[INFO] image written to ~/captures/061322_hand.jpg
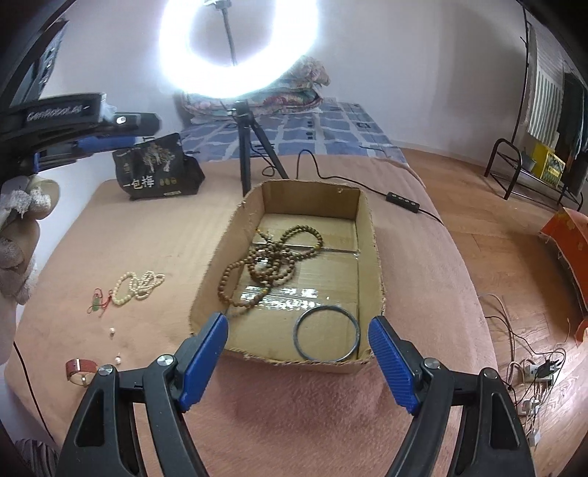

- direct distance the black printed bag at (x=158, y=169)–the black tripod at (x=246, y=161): 0.231m
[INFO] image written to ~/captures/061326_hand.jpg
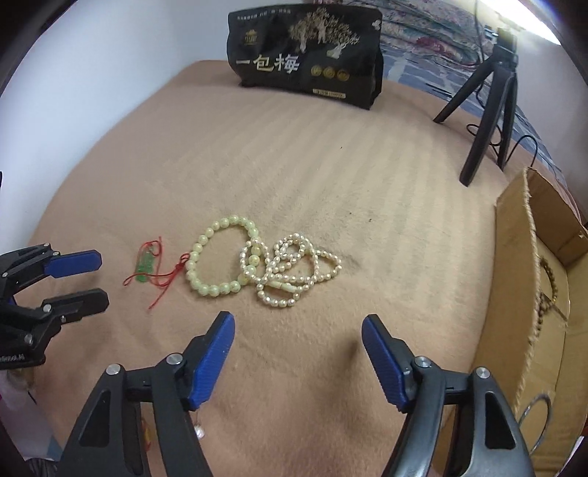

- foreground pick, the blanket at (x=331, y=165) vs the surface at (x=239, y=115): the blanket at (x=331, y=165)
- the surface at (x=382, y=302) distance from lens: 0.135m
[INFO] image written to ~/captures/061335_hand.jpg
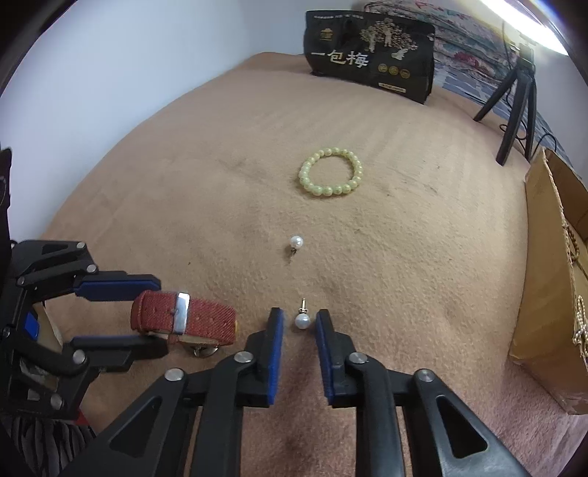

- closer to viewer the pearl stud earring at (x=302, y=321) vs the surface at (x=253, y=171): the pearl stud earring at (x=302, y=321)
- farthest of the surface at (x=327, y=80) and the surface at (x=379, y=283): the surface at (x=327, y=80)
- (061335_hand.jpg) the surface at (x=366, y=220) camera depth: 0.155m
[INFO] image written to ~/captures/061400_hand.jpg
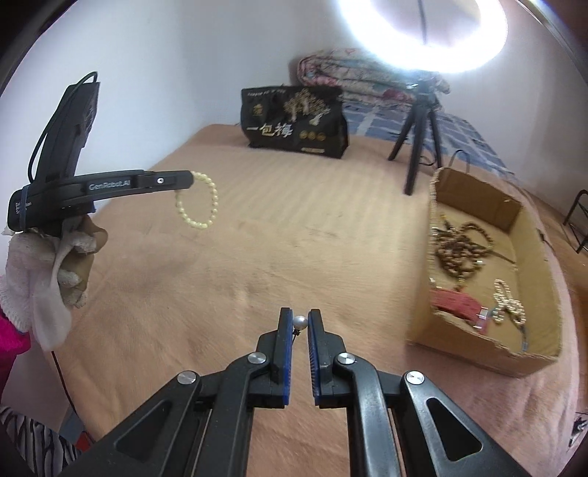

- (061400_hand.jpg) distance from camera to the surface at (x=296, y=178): 0.366m
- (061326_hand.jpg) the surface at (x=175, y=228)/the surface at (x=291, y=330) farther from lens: the surface at (x=175, y=228)
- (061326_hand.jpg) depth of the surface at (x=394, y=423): 0.100m
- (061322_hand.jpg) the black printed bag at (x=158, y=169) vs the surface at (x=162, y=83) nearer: the black printed bag at (x=158, y=169)
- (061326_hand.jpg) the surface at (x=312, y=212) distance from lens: 0.169m
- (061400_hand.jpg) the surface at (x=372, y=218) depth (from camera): 0.288m
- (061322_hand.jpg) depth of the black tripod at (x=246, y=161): 0.367m
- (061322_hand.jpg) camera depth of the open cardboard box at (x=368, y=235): 0.276m
